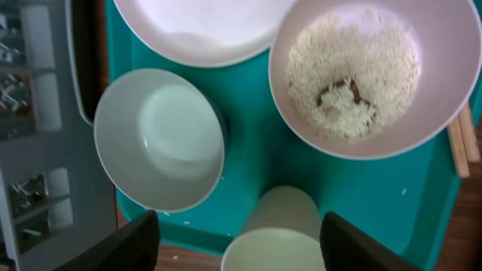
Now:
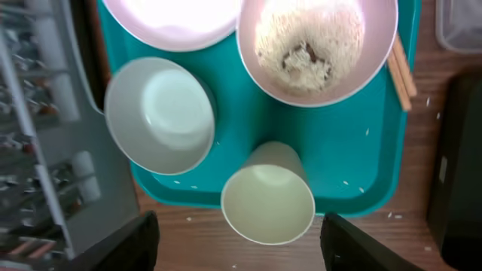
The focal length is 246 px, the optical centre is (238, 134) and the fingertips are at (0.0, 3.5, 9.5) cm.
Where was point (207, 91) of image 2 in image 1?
[219, 116]
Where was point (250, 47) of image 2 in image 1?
[281, 74]
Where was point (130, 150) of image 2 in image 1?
[116, 176]
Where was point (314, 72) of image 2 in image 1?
[356, 115]
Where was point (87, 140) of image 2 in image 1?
[67, 154]
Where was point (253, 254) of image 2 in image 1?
out of view
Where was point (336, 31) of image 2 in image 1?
[385, 68]
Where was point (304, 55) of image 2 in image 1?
[347, 93]
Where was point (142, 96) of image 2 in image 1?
[141, 111]
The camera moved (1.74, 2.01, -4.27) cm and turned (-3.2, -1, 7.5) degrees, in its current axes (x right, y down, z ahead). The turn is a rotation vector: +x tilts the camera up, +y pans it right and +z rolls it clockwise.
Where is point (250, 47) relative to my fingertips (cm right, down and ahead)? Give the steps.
In image 1: (281, 74)
Lens distortion: small
Corrected for the turn = (281, 74) rotated by (3.2, 1, -7.5) degrees = (277, 54)
Disparity in x = 277 - 250 = 27 px
Pixels from centre = 277 - 238 = 39 px
Depth = (focal length × move right - pixels from centre × move ahead) / disparity = (246 × 1.74 - 39 × (-4.27)) / 27 = (428.04 - (-166.53)) / 27 = 594.57 / 27 = 22.0 cm
Right of the camera = (x - centre x) × depth / focal length = (250 - 238) × 22.0 / 246 = 1.1 cm
Down from the camera = (y - centre y) × depth / focal length = (47 - 134) × 22.0 / 246 = -7.8 cm
Offset = (right, down, depth) - fingertips = (1.1, -7.8, 22.0) - (0.0, 3.5, 9.5) = (1.1, -11.3, 12.5) cm
If I closed now, would that point be between the fingertips? no
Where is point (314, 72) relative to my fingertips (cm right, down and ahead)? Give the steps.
In image 1: (356, 115)
Lens distortion: small
Corrected for the turn = (356, 115) rotated by (3.2, 1, -7.5) degrees = (358, 85)
Disparity in x = 358 - 314 = 44 px
Pixels from centre = 358 - 238 = 120 px
Depth = (focal length × move right - pixels from centre × move ahead) / disparity = (246 × 1.74 - 120 × (-4.27)) / 44 = (428.04 - (-512.4)) / 44 = 940.44 / 44 = 21.4 cm
Right of the camera = (x - centre x) × depth / focal length = (314 - 238) × 21.4 / 246 = 6.6 cm
Down from the camera = (y - centre y) × depth / focal length = (72 - 134) × 21.4 / 246 = -5.4 cm
Offset = (right, down, depth) - fingertips = (6.6, -5.4, 21.4) - (0.0, 3.5, 9.5) = (6.6, -8.9, 11.9) cm
If I closed now, would that point be between the fingertips? no
